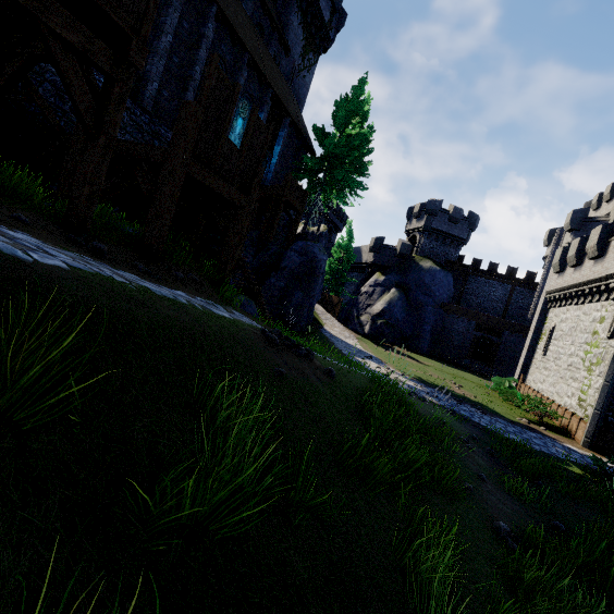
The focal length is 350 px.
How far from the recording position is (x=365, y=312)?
38.7 metres

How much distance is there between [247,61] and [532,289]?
3932 cm

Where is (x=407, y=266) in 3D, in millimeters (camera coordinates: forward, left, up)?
(40538, -11571, 4759)

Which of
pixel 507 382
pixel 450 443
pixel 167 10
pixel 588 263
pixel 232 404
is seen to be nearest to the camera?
pixel 232 404

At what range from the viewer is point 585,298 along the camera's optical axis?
21.9 meters

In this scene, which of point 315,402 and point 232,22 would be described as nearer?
point 315,402

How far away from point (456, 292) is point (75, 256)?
45.6m

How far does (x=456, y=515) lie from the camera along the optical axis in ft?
18.4

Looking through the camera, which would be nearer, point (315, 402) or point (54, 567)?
point (54, 567)

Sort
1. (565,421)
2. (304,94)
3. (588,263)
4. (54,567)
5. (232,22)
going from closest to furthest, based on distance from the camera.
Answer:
(54,567) < (232,22) < (565,421) < (588,263) < (304,94)

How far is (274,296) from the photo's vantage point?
75.6ft

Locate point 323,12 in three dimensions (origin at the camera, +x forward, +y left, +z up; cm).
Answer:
(2822, -142, 2470)

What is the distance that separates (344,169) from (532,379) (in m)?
20.6

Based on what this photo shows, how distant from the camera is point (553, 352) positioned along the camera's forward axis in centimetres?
2437

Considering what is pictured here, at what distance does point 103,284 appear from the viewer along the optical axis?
299cm

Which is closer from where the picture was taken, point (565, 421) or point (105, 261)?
point (105, 261)

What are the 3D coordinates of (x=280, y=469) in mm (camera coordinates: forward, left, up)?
(3090, 236, -1411)

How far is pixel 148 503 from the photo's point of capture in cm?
207

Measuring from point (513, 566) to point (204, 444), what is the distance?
4.81 metres

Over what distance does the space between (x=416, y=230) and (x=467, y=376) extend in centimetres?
2124

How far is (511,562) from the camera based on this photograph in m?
4.96

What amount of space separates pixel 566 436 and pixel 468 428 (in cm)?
948

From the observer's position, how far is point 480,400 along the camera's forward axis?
20.5 meters
